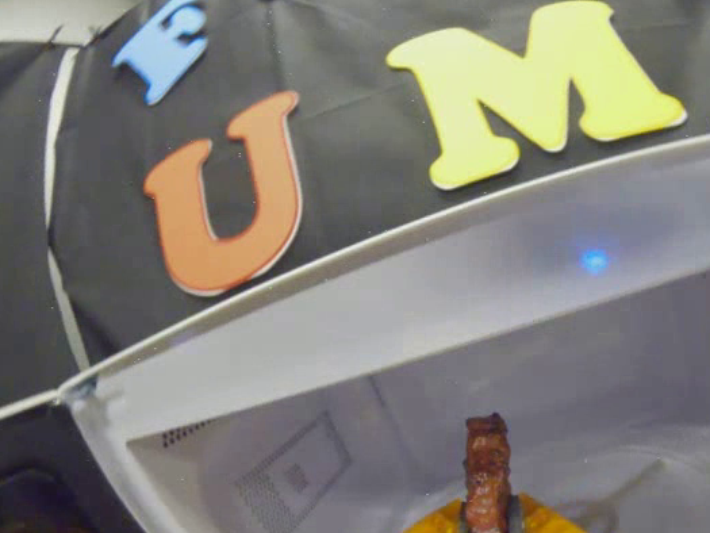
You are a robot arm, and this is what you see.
Measured in 3D, the distance from the surface at (626, 411) to the surface at (244, 490) is 318mm.
For the surface at (609, 430) versus the surface at (576, 221), the deeper object is the surface at (609, 430).
From the viewpoint of this photo, the surface at (626, 411) is 302mm away.
Seen from the camera, of the surface at (468, 333) and the surface at (437, 156) the further one is the surface at (437, 156).
The Euclidean distance from the surface at (609, 430) to the surface at (437, 156) measures 412mm.
The camera is separated from the surface at (244, 490) by 193mm.
The camera sees the surface at (434, 332) at a depth of 91mm.
